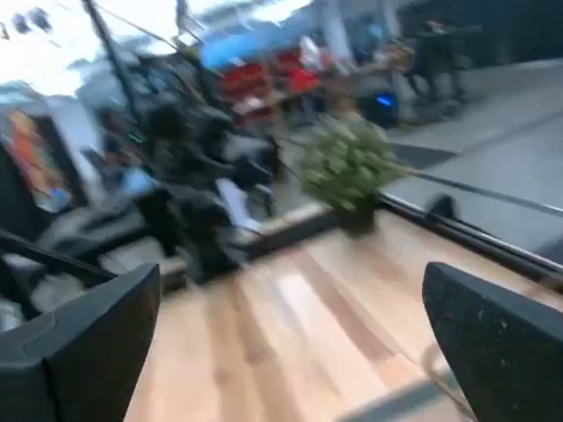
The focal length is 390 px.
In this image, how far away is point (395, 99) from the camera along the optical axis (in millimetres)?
4409

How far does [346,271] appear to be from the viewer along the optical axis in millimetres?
652

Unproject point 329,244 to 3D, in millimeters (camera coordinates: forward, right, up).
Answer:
(762, 91, -65)

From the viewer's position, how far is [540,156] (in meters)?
2.910

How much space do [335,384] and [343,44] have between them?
443.1 cm

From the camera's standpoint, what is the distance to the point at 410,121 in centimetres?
449.7

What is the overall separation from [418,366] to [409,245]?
273mm

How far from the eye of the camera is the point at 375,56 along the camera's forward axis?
4.360 metres

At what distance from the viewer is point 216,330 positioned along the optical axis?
0.598 metres

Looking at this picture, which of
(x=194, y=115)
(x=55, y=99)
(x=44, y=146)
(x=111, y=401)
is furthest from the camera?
(x=55, y=99)

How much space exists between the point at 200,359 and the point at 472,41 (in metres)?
4.676

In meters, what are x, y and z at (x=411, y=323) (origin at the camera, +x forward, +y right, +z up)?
(0.495, 0.162, -0.141)

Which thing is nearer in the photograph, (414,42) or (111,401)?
(111,401)

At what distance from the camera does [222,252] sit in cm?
76.0

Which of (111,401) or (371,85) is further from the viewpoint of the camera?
(371,85)

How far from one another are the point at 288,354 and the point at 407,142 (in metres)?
3.852

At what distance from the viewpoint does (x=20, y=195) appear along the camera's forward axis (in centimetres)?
217.4

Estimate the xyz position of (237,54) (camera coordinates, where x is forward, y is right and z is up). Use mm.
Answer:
(4041, -472, 1650)

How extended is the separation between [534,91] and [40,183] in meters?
4.770

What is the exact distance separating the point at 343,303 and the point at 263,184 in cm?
21.5

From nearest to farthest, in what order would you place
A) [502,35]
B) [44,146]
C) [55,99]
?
[44,146] < [55,99] < [502,35]

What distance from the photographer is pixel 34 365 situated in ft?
0.167

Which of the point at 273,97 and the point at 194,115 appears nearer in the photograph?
the point at 194,115
